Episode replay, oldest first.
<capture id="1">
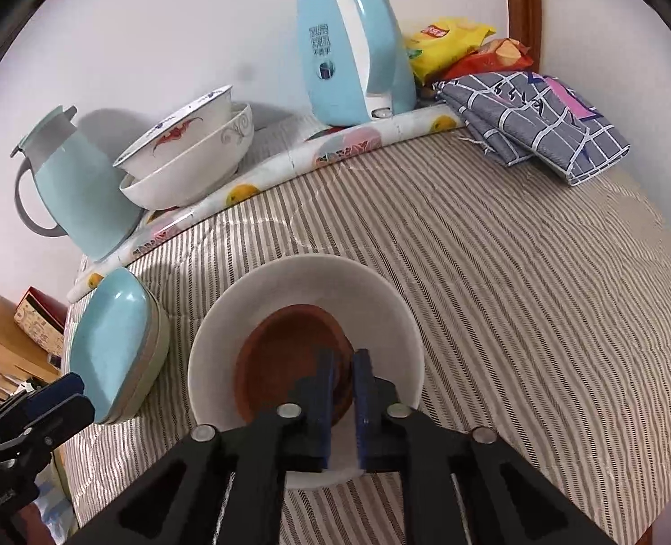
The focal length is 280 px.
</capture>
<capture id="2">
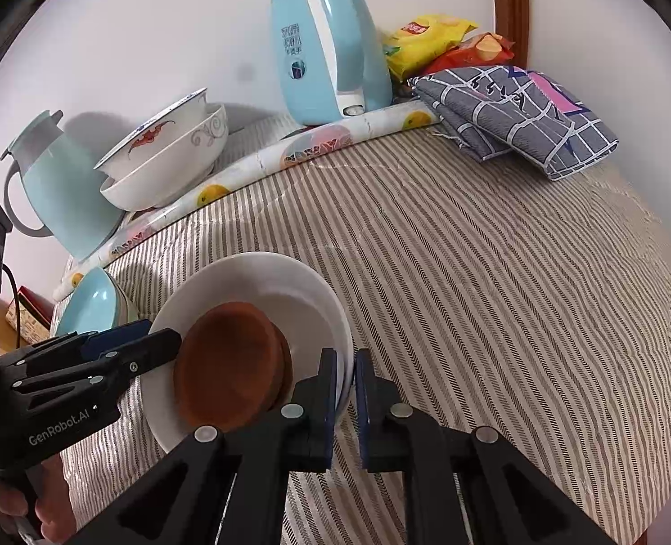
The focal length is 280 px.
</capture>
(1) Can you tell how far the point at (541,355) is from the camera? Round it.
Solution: 14 centimeters
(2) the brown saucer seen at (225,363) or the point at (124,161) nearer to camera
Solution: the brown saucer seen at (225,363)
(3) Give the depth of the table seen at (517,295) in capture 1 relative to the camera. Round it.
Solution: 17 centimeters
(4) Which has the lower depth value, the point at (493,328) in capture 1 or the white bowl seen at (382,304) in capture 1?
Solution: the white bowl seen at (382,304) in capture 1
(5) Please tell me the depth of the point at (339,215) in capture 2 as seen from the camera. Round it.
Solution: 24 centimeters
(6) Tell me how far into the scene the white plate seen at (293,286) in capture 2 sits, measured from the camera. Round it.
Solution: 15 centimeters
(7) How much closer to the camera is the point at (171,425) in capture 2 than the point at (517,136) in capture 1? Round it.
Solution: 10 centimeters
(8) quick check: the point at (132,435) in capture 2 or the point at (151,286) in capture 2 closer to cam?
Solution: the point at (132,435) in capture 2
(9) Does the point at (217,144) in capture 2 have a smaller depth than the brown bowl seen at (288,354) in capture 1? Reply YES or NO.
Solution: NO
